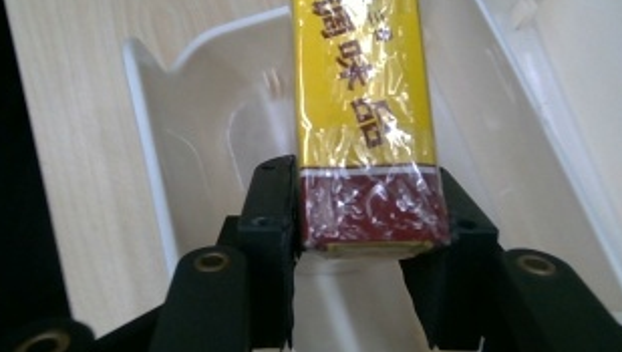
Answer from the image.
Less than 200mm from the camera: is that where point (355,15) is?
(A) Yes (B) No
-> A
Point (455,302) and point (536,238): which is further from the camera?
(A) point (455,302) (B) point (536,238)
-> B
Out of point (131,260) and point (375,143), which one is the farther away?
(A) point (131,260) (B) point (375,143)
-> A
I need the actual distance from point (375,143) to point (536,238), not the on-screen one.
(A) 210mm (B) 144mm
-> B
depth from camera for point (121,220)
(A) 102mm (B) 191mm
-> B
Please report the distance between the lens and point (145,266).
(A) 113mm (B) 186mm
-> B
